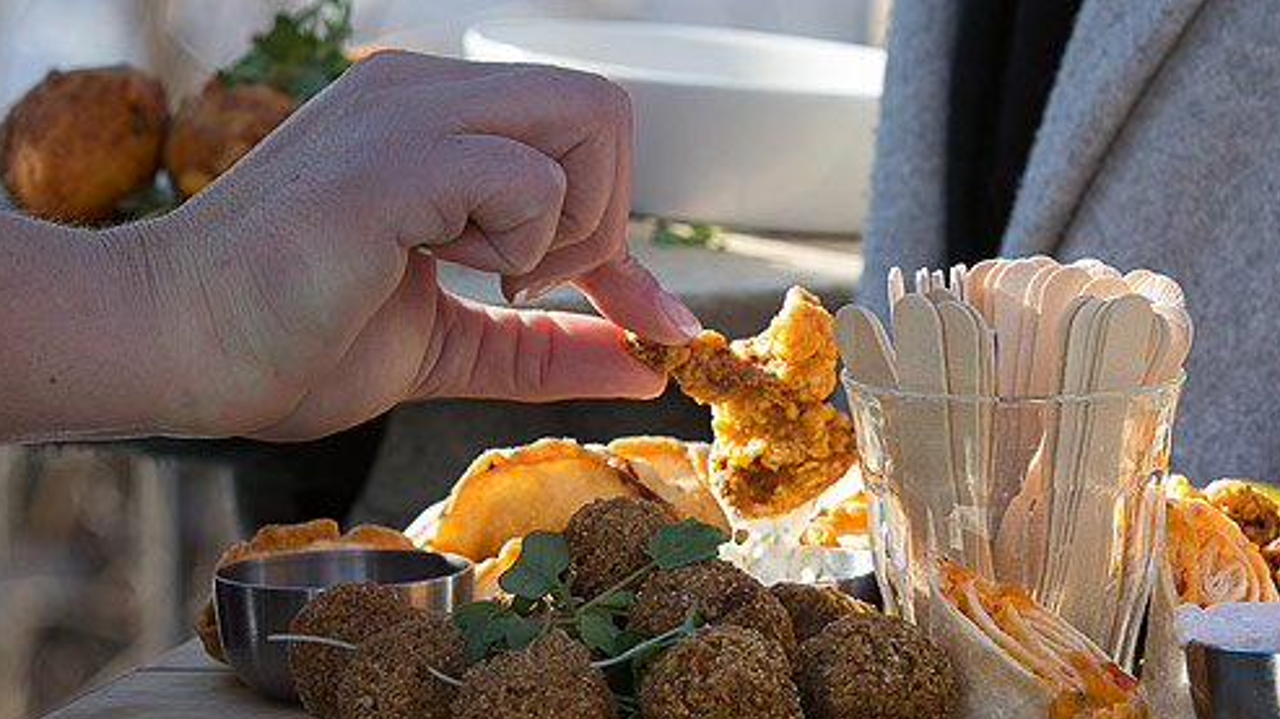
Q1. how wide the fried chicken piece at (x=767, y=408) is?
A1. Approx. 4.4 cm

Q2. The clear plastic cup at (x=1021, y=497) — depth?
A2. Approx. 102.2 cm

